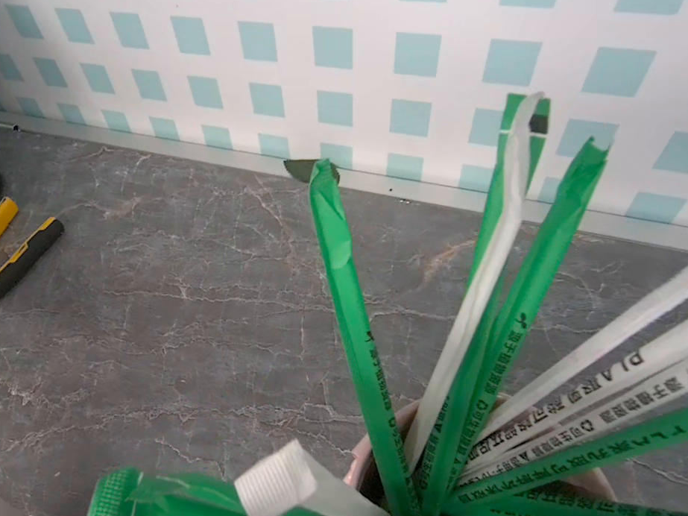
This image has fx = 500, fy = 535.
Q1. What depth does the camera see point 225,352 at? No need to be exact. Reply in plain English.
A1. Depth: 348 millimeters.

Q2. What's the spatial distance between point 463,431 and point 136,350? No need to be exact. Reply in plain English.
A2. My estimate is 247 millimeters.

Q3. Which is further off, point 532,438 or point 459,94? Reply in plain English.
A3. Point 459,94 is further away.

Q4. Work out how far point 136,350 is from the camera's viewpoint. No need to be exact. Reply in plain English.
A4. 349 millimeters or so.

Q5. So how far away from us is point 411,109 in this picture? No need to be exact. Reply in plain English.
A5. I'd estimate 410 millimeters.

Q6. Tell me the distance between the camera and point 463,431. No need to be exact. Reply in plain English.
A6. 206 millimeters.

